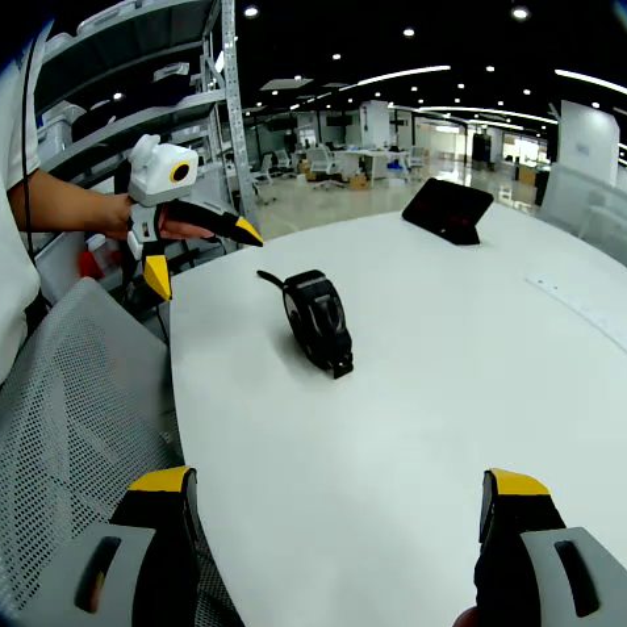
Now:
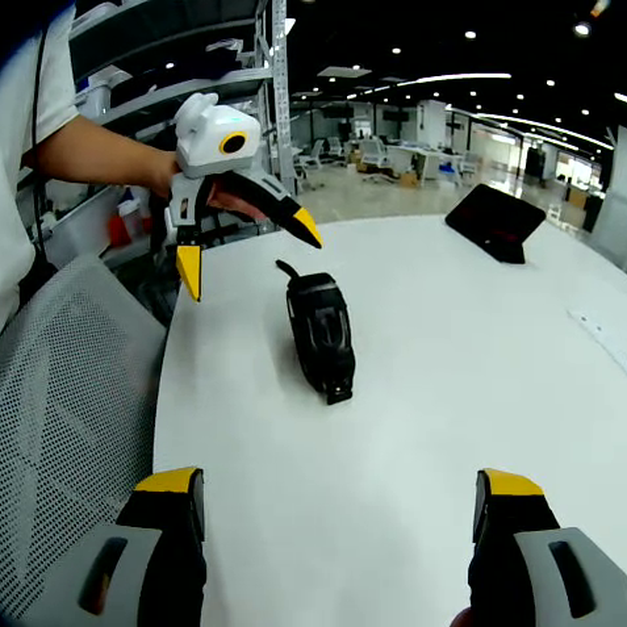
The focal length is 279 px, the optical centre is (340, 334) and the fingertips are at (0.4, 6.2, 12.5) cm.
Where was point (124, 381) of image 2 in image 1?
[138, 399]
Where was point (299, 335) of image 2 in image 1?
[301, 323]
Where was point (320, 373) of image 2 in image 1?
[323, 354]
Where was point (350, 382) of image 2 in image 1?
[350, 357]
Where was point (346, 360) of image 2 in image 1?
[343, 339]
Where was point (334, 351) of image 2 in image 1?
[333, 332]
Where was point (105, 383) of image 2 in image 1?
[121, 402]
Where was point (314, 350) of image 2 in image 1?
[318, 333]
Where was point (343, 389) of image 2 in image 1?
[345, 363]
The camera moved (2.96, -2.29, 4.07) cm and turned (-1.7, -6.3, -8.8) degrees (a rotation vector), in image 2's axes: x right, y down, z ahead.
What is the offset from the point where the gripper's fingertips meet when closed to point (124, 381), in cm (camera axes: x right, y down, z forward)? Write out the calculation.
Match in image 1: (138, 399)
Lens distortion: too large to triangulate
Estimated depth ≈ 23.3 cm
Right of the camera ≈ -23.5 cm
Down from the camera ≈ 5.1 cm
From the fingertips = (right, down, depth) − fingertips = (-23.5, 5.1, 23.3) − (0.4, 6.2, 12.5) = (-23.9, -1.1, 10.8) cm
Between the fingers? no
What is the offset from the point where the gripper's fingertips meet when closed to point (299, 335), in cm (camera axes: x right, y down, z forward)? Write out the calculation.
Match in image 1: (301, 323)
Lens distortion: small
Without the rotation = (301, 323) rotated by (1.7, 6.3, 8.8) degrees = (335, 311)
Disparity in x = 335 − 299 = 36 px
Pixels from centre = 335 − 340 = -5 px
Depth = (focal length × move right − pixels from centre × move ahead) / disparity = (279 × 2.96 − (-5) × 4.07) / 36 = (825.84 − (-20.35)) / 36 = 846.19 / 36 = 23.5 cm
Right of the camera = (x − centre x) × depth / focal length = (299 − 340) × 23.5 / 279 = -3.5 cm
Down from the camera = (y − centre y) × depth / focal length = (335 − 334) × 23.5 / 279 = 0.1 cm
From the fingertips = (right, down, depth) − fingertips = (-3.5, 0.1, 23.5) − (0.4, 6.2, 12.5) = (-3.9, -6.1, 11.0) cm
Between the fingers? no
